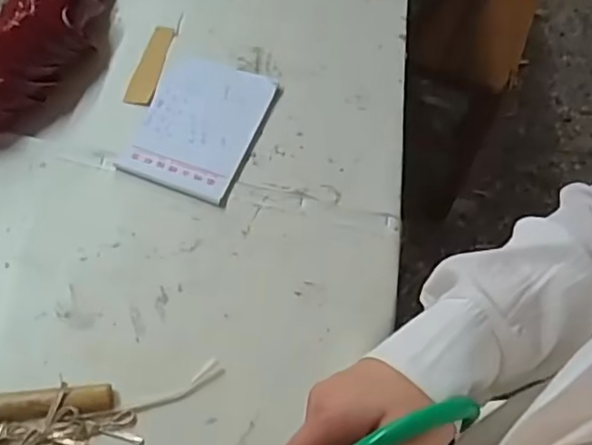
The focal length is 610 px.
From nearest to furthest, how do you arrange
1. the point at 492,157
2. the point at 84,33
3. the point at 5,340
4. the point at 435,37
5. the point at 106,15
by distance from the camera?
the point at 5,340, the point at 84,33, the point at 106,15, the point at 435,37, the point at 492,157

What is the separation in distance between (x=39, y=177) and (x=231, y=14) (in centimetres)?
40.7

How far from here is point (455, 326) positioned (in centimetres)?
32.6

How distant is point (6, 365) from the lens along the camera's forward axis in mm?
608

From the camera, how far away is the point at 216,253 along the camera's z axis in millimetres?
711

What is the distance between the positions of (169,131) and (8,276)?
0.917ft

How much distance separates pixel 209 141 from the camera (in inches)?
31.44

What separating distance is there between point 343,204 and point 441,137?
1096mm

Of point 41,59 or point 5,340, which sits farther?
point 41,59

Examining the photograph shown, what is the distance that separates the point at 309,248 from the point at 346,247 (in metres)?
0.05

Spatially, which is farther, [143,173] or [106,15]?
[106,15]

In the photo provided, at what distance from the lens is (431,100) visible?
183.5 cm

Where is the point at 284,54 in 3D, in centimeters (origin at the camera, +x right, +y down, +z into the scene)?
(-1.9, -24.1, 89.8)

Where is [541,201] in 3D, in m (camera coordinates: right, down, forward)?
(0.677, -0.055, 1.759)

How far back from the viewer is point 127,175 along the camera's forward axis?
0.76 metres

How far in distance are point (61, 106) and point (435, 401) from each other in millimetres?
673

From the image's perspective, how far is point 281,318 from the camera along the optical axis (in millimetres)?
679

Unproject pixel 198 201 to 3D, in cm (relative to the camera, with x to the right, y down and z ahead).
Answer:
(-12.0, -2.5, 74.6)

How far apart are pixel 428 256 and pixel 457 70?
1.499 feet

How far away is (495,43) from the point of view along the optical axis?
1428 millimetres

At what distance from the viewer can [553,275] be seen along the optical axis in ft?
1.15

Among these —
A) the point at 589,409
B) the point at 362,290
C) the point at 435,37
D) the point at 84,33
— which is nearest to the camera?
the point at 589,409

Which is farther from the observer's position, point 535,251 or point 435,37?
point 435,37
